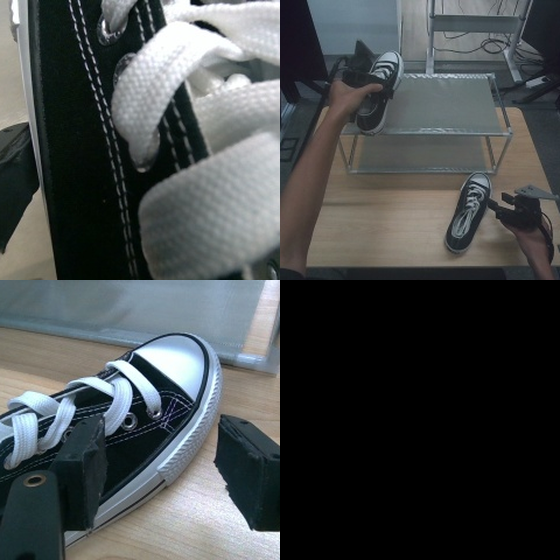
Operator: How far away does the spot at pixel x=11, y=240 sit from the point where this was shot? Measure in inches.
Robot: Its depth is about 5.5 inches.
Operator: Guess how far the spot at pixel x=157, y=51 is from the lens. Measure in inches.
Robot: It's roughly 2.2 inches from the lens.
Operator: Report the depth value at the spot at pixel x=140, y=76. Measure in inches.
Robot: Roughly 2.2 inches.
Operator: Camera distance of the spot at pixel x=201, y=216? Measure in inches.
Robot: 2.0 inches, roughly.
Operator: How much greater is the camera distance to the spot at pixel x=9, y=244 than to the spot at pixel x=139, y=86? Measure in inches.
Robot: Looks like 3.3 inches.
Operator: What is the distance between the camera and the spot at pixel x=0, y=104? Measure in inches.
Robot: It's roughly 6.2 inches from the lens.
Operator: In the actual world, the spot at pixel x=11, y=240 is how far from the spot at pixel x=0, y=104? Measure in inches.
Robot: About 3.3 inches apart.
